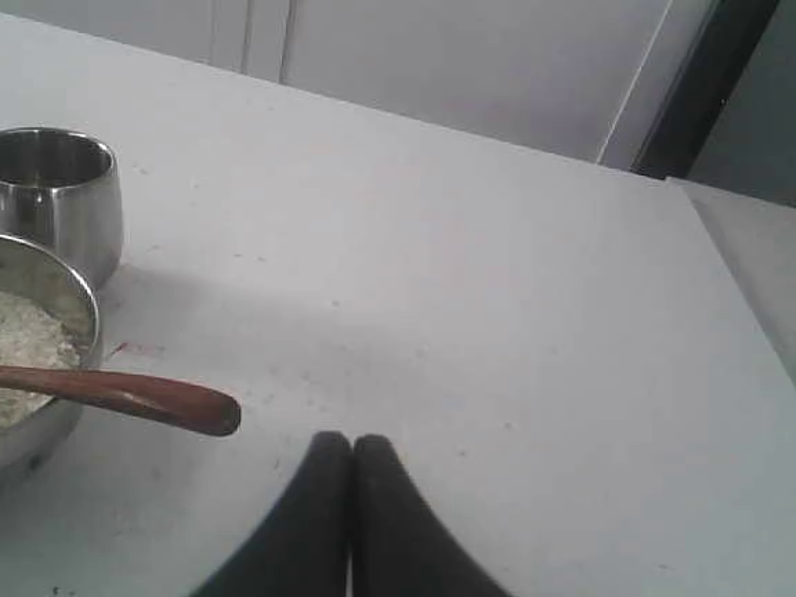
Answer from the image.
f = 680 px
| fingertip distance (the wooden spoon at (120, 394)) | 144 mm |
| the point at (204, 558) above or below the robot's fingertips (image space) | below |
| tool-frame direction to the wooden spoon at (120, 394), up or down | down |
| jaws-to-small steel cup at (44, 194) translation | 149 mm left, 3 mm up, 237 mm forward |
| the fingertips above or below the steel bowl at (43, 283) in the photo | below |
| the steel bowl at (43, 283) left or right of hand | left |
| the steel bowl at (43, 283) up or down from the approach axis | down |
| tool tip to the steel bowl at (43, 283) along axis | 195 mm |
